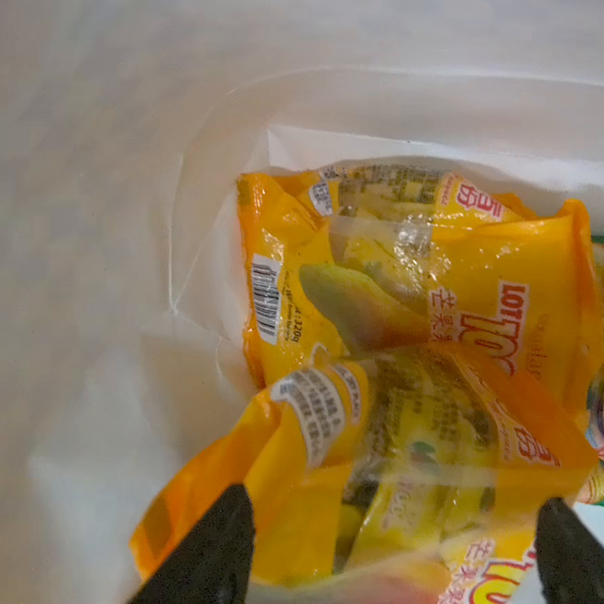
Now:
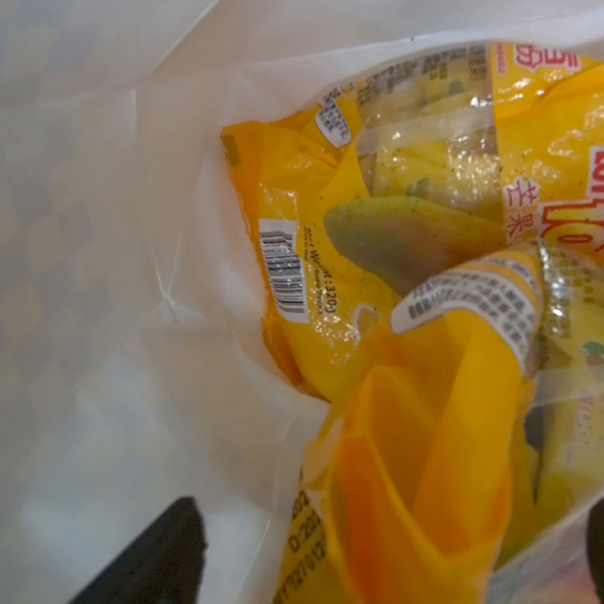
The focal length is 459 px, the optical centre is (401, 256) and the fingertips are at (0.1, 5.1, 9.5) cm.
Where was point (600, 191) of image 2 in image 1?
[507, 314]
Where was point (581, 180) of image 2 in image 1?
[491, 302]
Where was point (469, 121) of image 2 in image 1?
[412, 233]
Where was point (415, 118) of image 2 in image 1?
[373, 219]
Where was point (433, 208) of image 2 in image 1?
[377, 289]
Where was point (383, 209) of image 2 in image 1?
[343, 276]
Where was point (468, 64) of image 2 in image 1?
[421, 189]
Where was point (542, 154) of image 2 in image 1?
[462, 274]
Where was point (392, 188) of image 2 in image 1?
[354, 262]
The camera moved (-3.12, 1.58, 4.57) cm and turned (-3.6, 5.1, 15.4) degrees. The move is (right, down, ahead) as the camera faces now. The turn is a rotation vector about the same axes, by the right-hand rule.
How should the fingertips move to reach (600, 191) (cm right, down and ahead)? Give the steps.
Match in image 1: (507, 314)
Lens distortion: small
With the camera's turn undone = (507, 314) rotated by (3.6, -5.1, -15.4) degrees = (472, 260)
Parallax in x = 472 - 600 = -128 px
Pixels from centre = 472 - 401 = 71 px
Depth = (focal length * move right - pixels from centre * move ahead) / parallax = (459 * (-3.12) - 71 * 4.57) / (-128) = (-1432.08 - 324.47) / (-128) = -1756.55 / (-128) = 13.7 cm
Right of the camera = (x - centre x) * depth / focal length = (600 - 401) * 13.7 / 459 = 5.9 cm
Down from the camera = (y - centre y) * depth / focal length = (191 - 256) * 13.7 / 459 = -1.9 cm
From the fingertips = (right, down, depth) - fingertips = (5.9, -1.9, 13.7) - (0.1, 5.1, 9.5) = (5.8, -7.0, 4.2) cm
Would closing now pinch that exact spot? no
